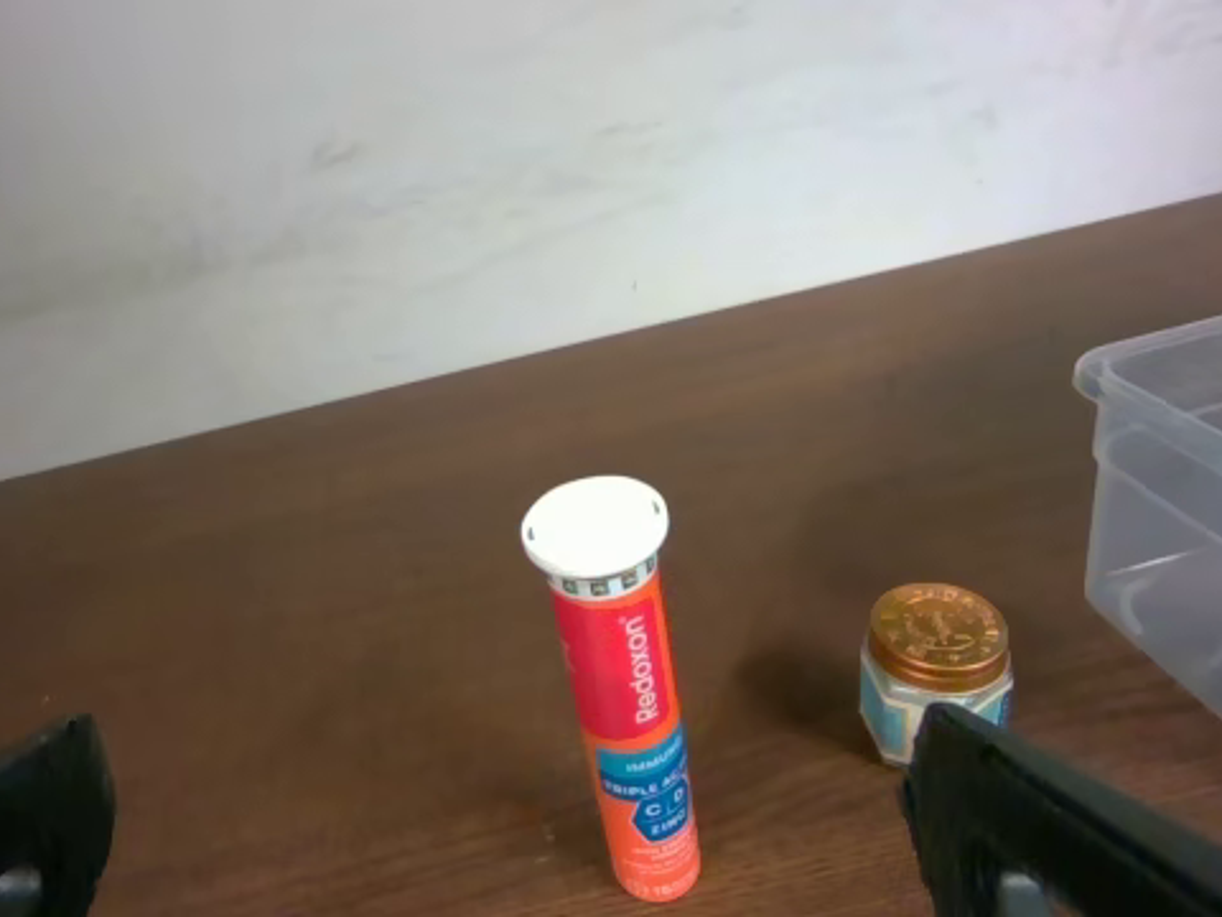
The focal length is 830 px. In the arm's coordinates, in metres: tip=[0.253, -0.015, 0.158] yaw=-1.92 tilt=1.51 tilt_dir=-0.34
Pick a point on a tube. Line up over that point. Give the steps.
Tube: pixel (622, 689)
Where the gripper would land: below the image
Error right in the image ≈ 0.012 m
Error up in the image ≈ 0.077 m
Image right, in the arm's axes = (cos(yaw), sin(yaw)) = (cos(-1.92), sin(-1.92)) = (-0.342, -0.940)
Image up, in the arm's axes = (-sin(yaw), cos(yaw)) = (0.940, -0.342)
Move = error right × image right + error up × image up = 0.012 × (-0.342, -0.940) + 0.077 × (0.940, -0.342) = (0.068, -0.038) m
New position = tip + move = (0.253, -0.015) + (0.068, -0.038) = (0.321, -0.053) m
Distance to move = √(0.068² + (-0.038)²) = 0.078 m
Lined up before moving (within 0.02 m)? 0.078 ≥ 0.02, so no
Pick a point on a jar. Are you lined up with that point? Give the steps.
Jar: pixel (933, 668)
Where the gripper would land: below the image
Error right in the image ≈ 0.100 m
Error up in the image ≈ 0.112 m
Image right, in the arm's axes = (cos(yaw), sin(yaw)) = (cos(-1.92), sin(-1.92)) = (-0.342, -0.940)
Image up, in the arm's axes = (-sin(yaw), cos(yaw)) = (0.940, -0.342)
Move = error right × image right + error up × image up = 0.100 × (-0.342, -0.940) + 0.112 × (0.940, -0.342) = (0.071, -0.132) m
New position = tip + move = (0.253, -0.015) + (0.071, -0.132) = (0.324, -0.147) m
Distance to move = √(0.071² + (-0.132)²) = 0.150 m
Lined up (within 0.02 m)? 0.150 ≥ 0.02, so no
